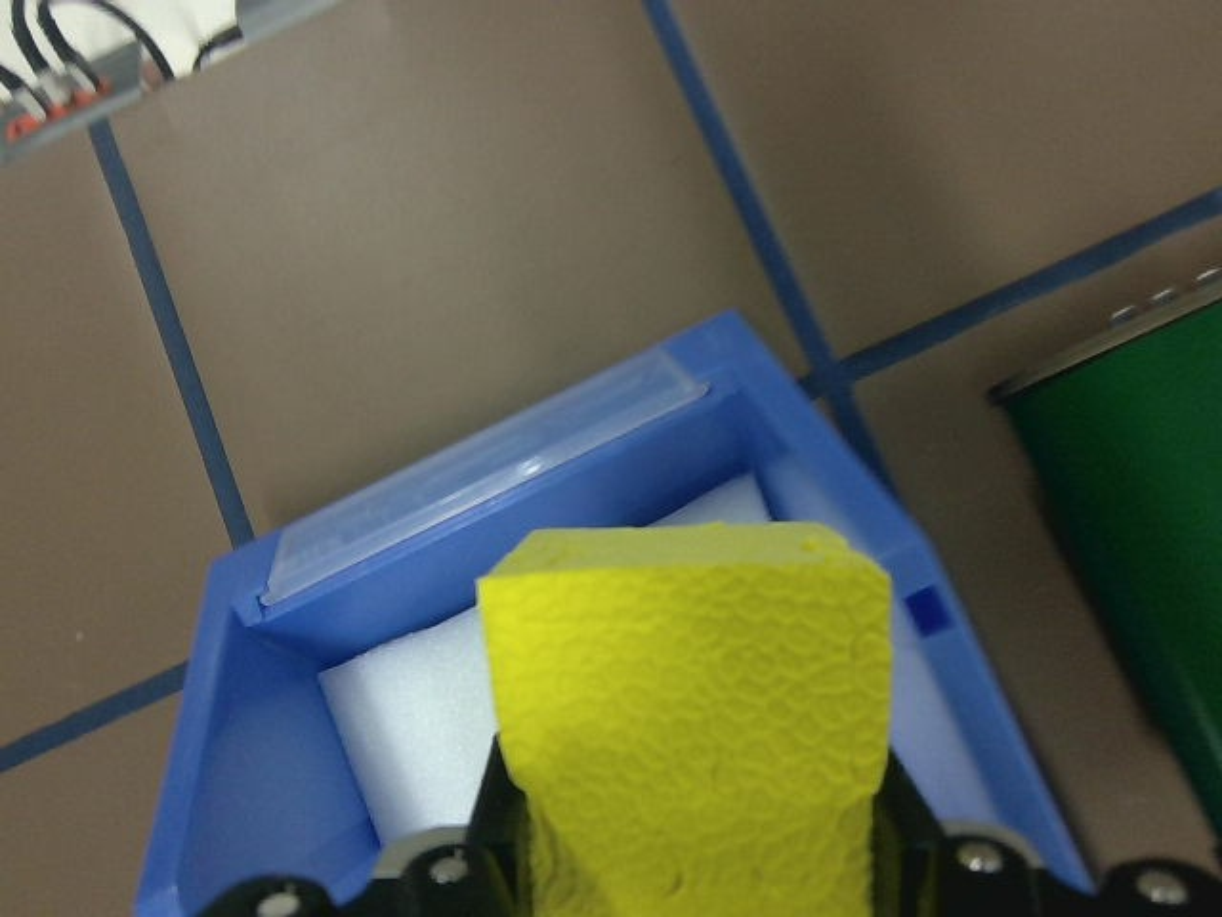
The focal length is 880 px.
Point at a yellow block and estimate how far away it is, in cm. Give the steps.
Pixel: (699, 705)
Opposite edges: (495, 720), (890, 720)
Size in the image = 890 − 495 = 395 px
Physical size ≈ 5.6 cm
Distance from the camera = focal length × physical size / size in the image = 880 × 5.6 / 395 = 12.5 cm
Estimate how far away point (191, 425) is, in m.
0.370
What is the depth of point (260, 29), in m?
0.395
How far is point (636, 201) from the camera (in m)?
0.363
